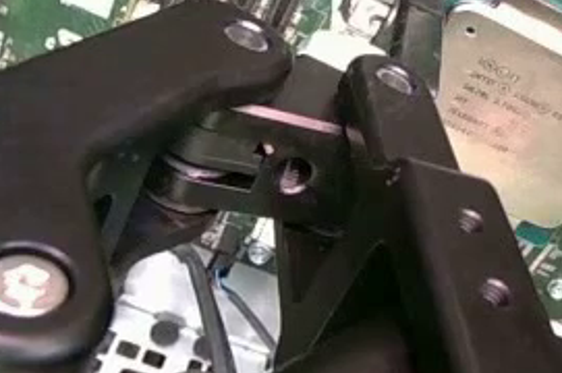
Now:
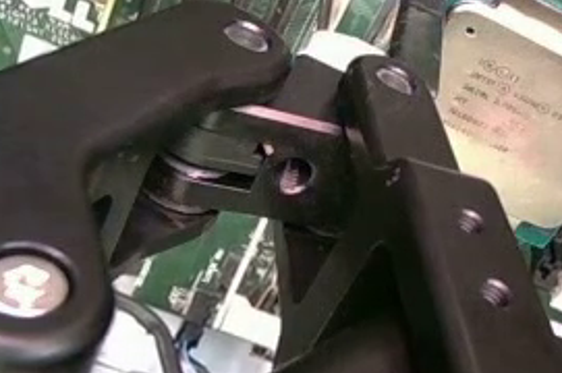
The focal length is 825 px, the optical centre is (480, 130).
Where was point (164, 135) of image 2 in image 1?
on the gripper
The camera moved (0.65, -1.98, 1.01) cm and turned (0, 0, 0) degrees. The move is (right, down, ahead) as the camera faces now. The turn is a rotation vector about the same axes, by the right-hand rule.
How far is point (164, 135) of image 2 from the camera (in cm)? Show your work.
Match in image 1: it moves with the camera, so can't triangulate
Depth ≈ 9.1 cm
